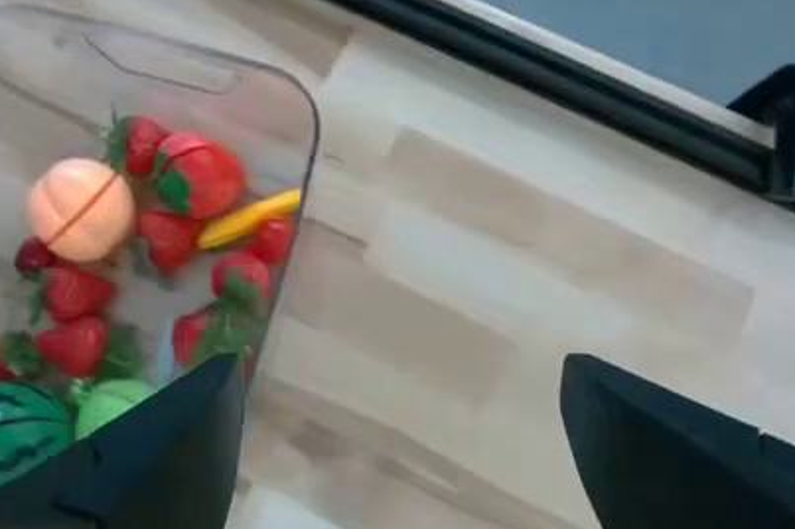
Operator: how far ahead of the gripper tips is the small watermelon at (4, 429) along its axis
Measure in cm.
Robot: around 15.2 centimeters
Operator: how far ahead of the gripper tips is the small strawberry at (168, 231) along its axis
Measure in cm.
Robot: around 22.9 centimeters
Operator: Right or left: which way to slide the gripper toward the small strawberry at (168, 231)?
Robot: left
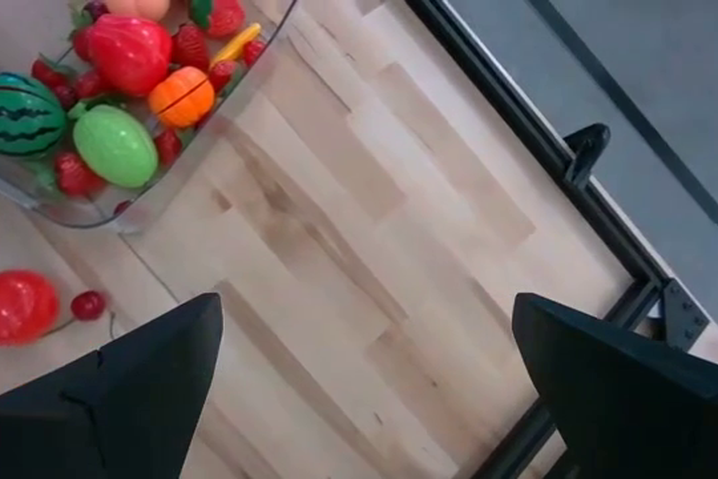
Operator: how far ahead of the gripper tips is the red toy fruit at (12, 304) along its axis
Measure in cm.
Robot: around 16.4 centimeters
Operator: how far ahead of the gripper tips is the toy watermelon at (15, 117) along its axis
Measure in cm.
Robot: around 21.1 centimeters
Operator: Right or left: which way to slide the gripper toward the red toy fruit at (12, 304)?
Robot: left
